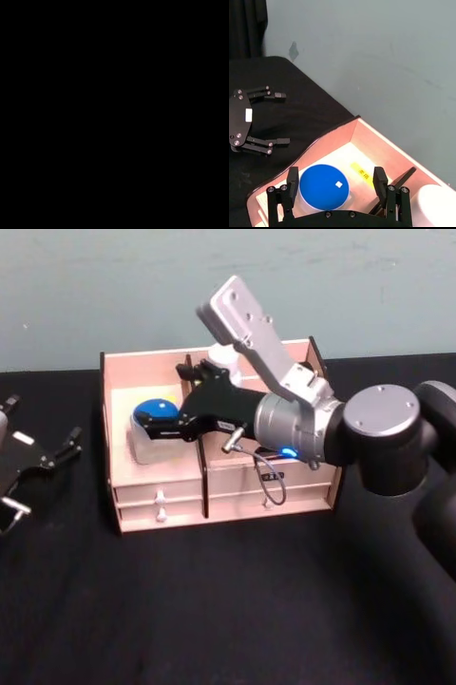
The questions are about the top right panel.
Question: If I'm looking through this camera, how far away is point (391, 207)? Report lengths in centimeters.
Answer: 12.5 cm

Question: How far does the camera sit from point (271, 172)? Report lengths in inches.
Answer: 13.3 in

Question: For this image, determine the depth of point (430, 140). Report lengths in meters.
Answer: 0.398 m

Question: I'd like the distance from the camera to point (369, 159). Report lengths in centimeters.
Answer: 30.5 cm

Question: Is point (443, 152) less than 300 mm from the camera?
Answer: No

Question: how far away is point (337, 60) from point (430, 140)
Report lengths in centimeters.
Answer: 31.4 cm

